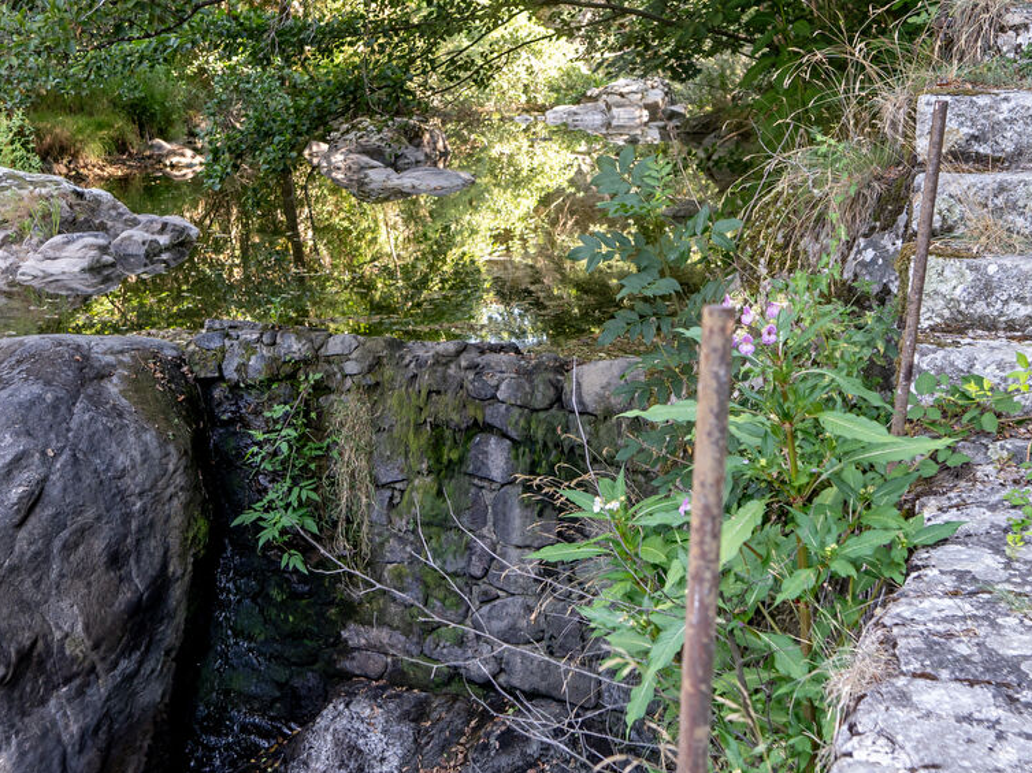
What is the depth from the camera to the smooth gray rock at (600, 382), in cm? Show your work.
Edge pixels: (567, 378), (641, 378)
Real size across the line of sight ≈ 33.3 cm
Apparent size = 641 - 567 = 74 px
Focal length ≈ 1140 px
Depth = focal length × real size / apparent size = 1140 × 33.3 / 74 = 513.0 cm
